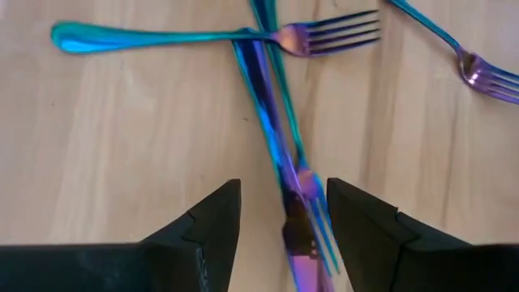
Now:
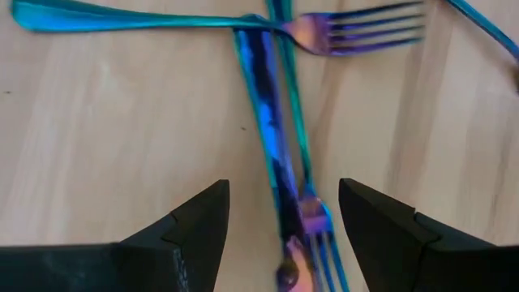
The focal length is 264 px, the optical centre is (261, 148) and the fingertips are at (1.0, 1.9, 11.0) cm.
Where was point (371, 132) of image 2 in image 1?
[348, 117]
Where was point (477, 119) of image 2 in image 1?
[431, 101]
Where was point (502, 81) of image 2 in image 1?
[448, 68]
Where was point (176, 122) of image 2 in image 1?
[190, 119]
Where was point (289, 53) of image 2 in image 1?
[277, 57]
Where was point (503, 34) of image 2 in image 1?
[443, 31]
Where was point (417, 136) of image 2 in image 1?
[384, 119]
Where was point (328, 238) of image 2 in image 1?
[320, 204]
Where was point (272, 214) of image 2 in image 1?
[275, 186]
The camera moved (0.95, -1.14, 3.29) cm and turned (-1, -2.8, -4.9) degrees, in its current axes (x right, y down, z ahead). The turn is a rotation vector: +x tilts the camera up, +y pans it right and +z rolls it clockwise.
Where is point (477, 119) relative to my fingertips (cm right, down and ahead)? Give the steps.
Match in image 1: (431, 101)
Lens distortion: small
With the camera's turn undone = (431, 101) rotated by (1, 2.8, 4.9) degrees = (454, 110)
Parallax in x = 454 - 477 = -23 px
Pixels from centre = 454 - 261 = 193 px
Depth = (focal length · move right - pixels from centre · move ahead) / parallax = (264 · 0.95 - 193 · 3.29) / (-23) = (250.8 - 634.97) / (-23) = -384.17 / (-23) = 16.7 cm
Right of the camera ≈ 13.9 cm
Down from the camera ≈ -1.9 cm
Offset = (right, down, depth) - fingertips = (13.9, -1.9, 16.7) - (1.0, 1.9, 11.0) = (12.9, -3.8, 5.7) cm
If I closed now, would that point be between the fingertips? no
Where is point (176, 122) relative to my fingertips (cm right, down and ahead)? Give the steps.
Match in image 1: (190, 119)
Lens distortion: small
With the camera's turn undone = (190, 119) rotated by (1, 2.8, 4.9) degrees = (206, 109)
Parallax in x = 206 - 176 = 30 px
Pixels from centre = 206 - 261 = -55 px
Depth = (focal length · move right - pixels from centre · move ahead) / parallax = (264 · 0.95 - (-55) · 3.29) / 30 = (250.8 - (-180.95)) / 30 = 431.75 / 30 = 14.4 cm
Right of the camera = (x - centre x) · depth / focal length = (176 - 261) · 14.4 / 264 = -4.6 cm
Down from the camera = (y - centre y) · depth / focal length = (122 - 148) · 14.4 / 264 = -1.4 cm
Offset = (right, down, depth) - fingertips = (-4.6, -1.4, 14.4) - (1.0, 1.9, 11.0) = (-5.6, -3.3, 3.4) cm
If I closed now, would that point be between the fingertips? no
